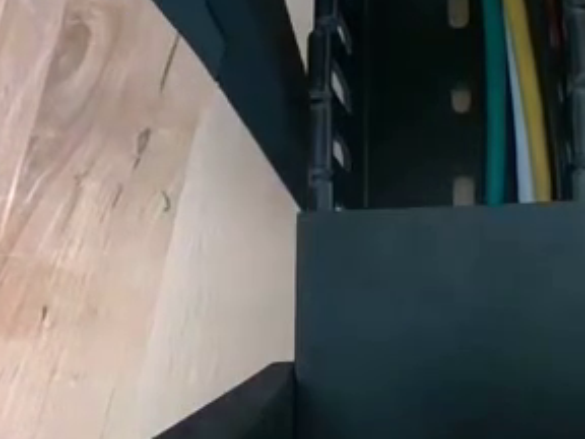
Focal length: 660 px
The straight-line distance between the flat black cover at (456, 405) and the spot at pixel (88, 183) is 11.5 centimetres.
From the viewpoint of this photo, the spot at pixel (49, 281) is 16.7 centimetres away.
From the lens, the flat black cover at (456, 405) is about 9.1 centimetres away.
The estimated depth of the spot at pixel (53, 59) from the camera is 18.5 centimetres.
Along the camera's viewing axis, the spot at pixel (462, 383) is 9.1 centimetres out.
In this image, the depth of the spot at pixel (147, 265) is roughly 16.3 centimetres.
Along the viewing axis, the spot at pixel (88, 183) lies beyond the spot at pixel (547, 185) by 6.4 centimetres.
